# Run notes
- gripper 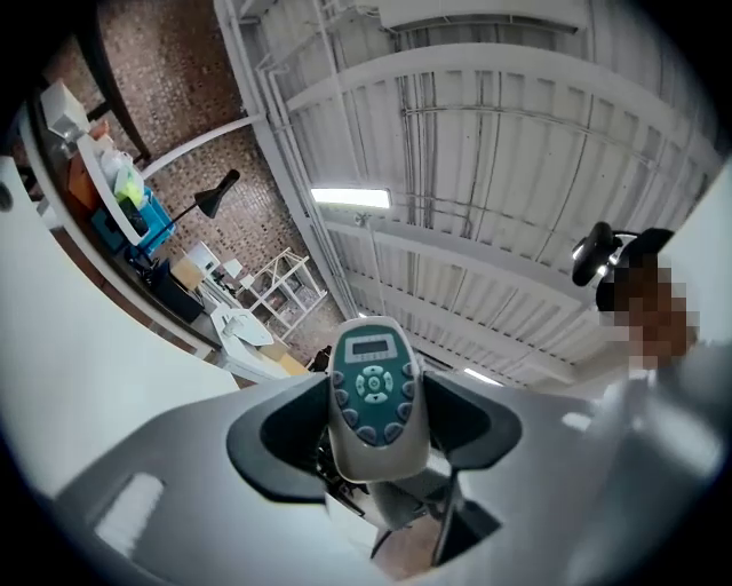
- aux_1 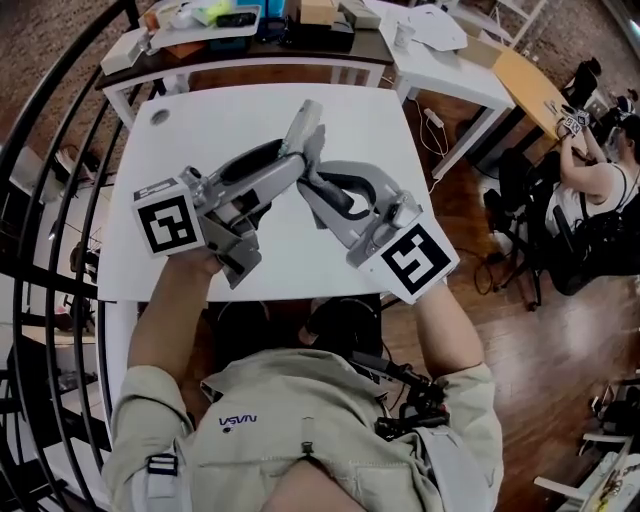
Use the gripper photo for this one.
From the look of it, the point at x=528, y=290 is 1.56 m from the camera.
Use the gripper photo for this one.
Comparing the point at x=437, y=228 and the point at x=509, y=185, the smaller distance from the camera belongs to the point at x=509, y=185.
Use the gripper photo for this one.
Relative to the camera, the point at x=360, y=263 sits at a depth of 3.70 m.
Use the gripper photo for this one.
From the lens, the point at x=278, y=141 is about 2.00 m away.
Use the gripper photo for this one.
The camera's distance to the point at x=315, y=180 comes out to 2.64 m.
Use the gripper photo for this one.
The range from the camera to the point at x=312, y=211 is 2.73 m.
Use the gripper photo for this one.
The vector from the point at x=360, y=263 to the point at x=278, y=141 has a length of 2.72 m.
